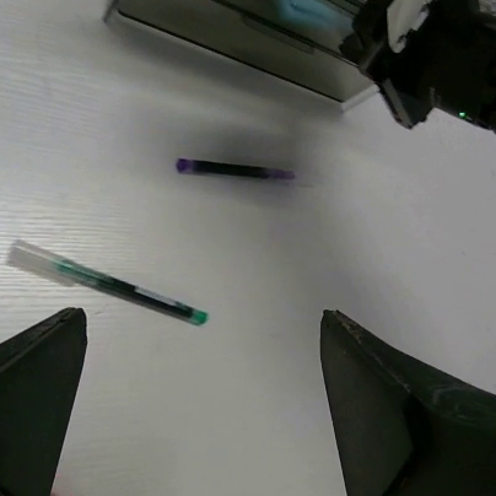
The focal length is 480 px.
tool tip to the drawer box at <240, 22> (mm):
308
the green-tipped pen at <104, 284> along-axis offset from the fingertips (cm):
11
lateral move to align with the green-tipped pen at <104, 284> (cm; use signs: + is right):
-7
